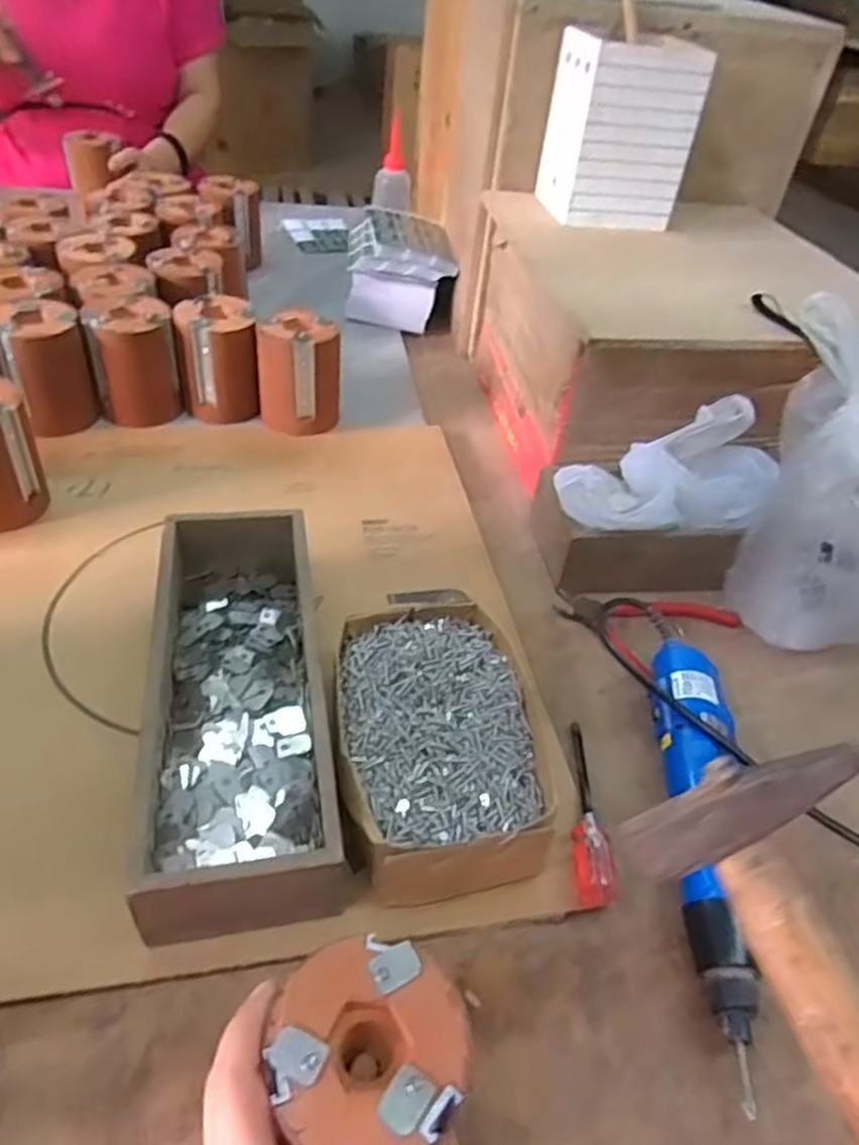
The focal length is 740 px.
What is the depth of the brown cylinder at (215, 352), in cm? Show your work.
Edge pixels: (209, 295), (231, 424)
Actual size ~ 13.0 cm
Size in pixels = sqrt((231 - 209)**2 + (424 - 295)**2) = 131 px
Depth = focal length * actual size / size in pixels = 740 * 13.0 / 131 = 73.4 cm
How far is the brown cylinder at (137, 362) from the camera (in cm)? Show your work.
Edge pixels: (124, 299), (141, 428)
Actual size ~ 12.7 cm
Size in pixels = sqrt((141 - 124)**2 + (428 - 299)**2) = 130 px
Depth = focal length * actual size / size in pixels = 740 * 12.7 / 130 = 72.3 cm
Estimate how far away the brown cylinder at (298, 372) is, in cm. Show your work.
Edge pixels: (298, 310), (298, 436)
Actual size ~ 12.6 cm
Size in pixels = 436 - 310 = 126 px
Depth = focal length * actual size / size in pixels = 740 * 12.6 / 126 = 74.0 cm
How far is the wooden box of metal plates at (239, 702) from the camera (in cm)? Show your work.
Edge pixels: (192, 514), (244, 932)
Actual size ~ 26.8 cm
Size in pixels = sqrt((244 - 192)**2 + (932 - 514)**2) = 421 px
Depth = focal length * actual size / size in pixels = 740 * 26.8 / 421 = 47.1 cm
